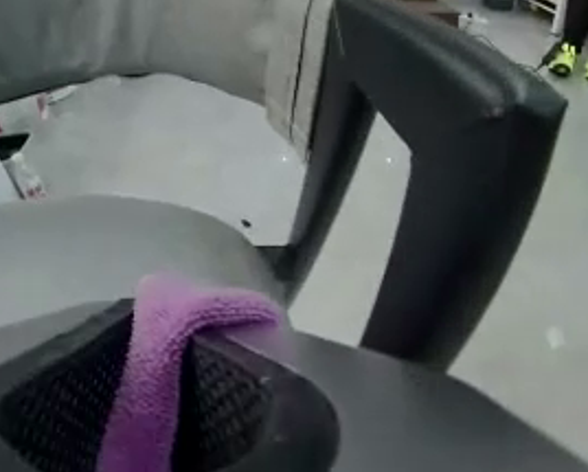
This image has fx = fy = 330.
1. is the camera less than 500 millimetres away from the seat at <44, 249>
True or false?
true
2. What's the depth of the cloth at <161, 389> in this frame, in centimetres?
9.6 centimetres
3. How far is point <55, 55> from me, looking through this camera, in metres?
0.251 metres
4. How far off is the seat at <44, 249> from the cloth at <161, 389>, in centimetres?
23.6 centimetres
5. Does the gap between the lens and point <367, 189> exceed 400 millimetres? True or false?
true
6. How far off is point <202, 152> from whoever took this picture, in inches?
41.4 inches
